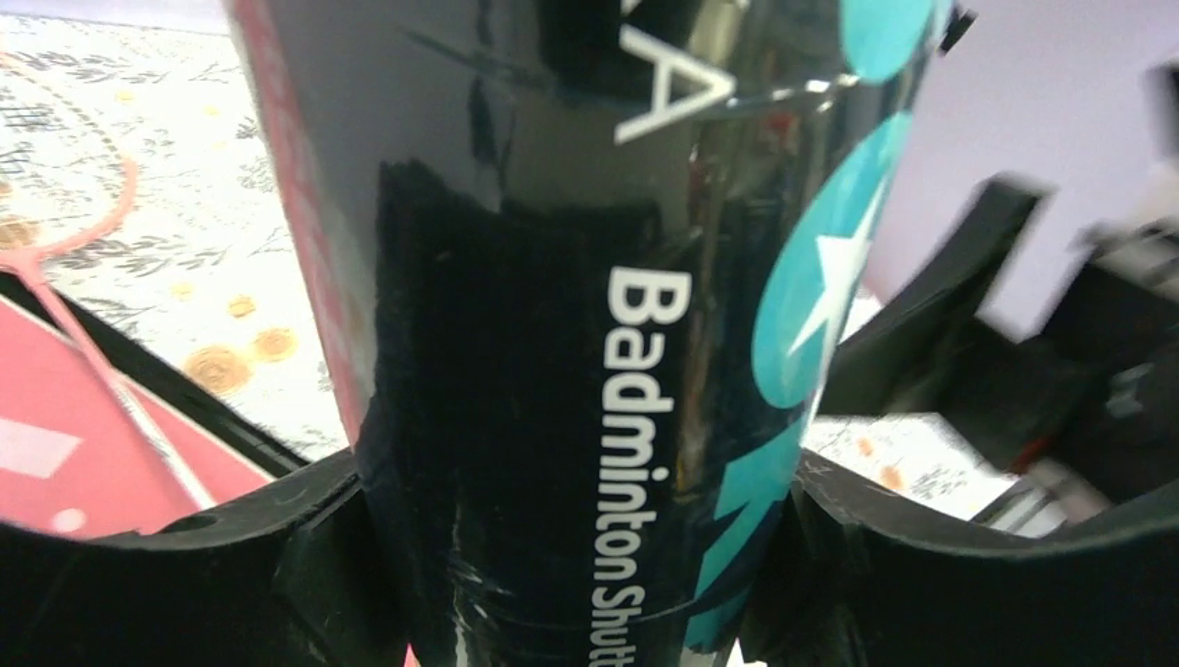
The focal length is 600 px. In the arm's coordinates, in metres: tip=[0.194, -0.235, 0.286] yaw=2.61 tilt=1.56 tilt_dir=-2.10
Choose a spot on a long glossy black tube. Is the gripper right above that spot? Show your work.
Long glossy black tube: at (587, 174)
Spot straight below the gripper: (391, 643)
Offset right in the picture ≈ -0.039 m (measured parallel to the ground, though from here the point appears right of the landing spot)
Offset up in the picture ≈ -0.039 m (measured parallel to the ground, though from here the point appears above the landing spot)
Picture right, in the arm's axes = (cos(yaw), sin(yaw)) = (cos(2.61), sin(2.61)) = (-0.862, 0.507)
Picture up, in the arm's axes = (-sin(yaw), cos(yaw)) = (-0.507, -0.862)
Move = offset right × picture right + offset up × picture up = -0.039 × (-0.862, 0.507) + (-0.039) × (-0.507, -0.862) = (0.053, 0.014) m
Goal = tip + move = (0.194, -0.235) + (0.053, 0.014) = (0.247, -0.221) m
Distance to move = √(0.053² + 0.014²) = 0.055 m
Lined up (within 0.02 m)? 0.055 ≥ 0.02, so no
